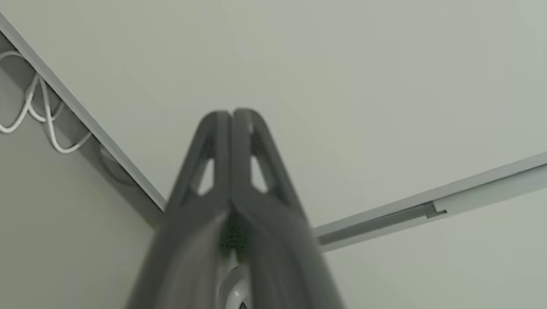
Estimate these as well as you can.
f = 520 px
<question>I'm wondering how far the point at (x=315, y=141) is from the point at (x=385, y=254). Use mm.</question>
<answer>308 mm</answer>
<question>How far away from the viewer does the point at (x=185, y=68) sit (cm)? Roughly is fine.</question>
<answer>75 cm</answer>
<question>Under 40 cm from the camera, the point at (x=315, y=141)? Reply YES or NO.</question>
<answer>NO</answer>
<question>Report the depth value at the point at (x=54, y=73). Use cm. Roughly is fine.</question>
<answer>76 cm</answer>
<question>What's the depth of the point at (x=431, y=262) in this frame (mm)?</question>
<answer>1025 mm</answer>
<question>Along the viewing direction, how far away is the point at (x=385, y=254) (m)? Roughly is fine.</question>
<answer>1.02 m</answer>
